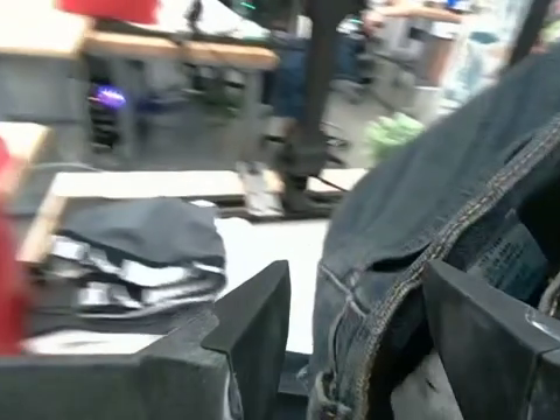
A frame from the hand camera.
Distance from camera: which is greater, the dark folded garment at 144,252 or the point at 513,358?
the dark folded garment at 144,252
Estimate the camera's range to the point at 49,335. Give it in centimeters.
43.9 centimeters
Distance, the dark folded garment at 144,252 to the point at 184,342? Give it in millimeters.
431 millimeters
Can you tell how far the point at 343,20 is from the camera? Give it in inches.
19.3 inches
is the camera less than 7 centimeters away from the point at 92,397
yes
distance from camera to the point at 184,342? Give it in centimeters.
6.4 centimeters
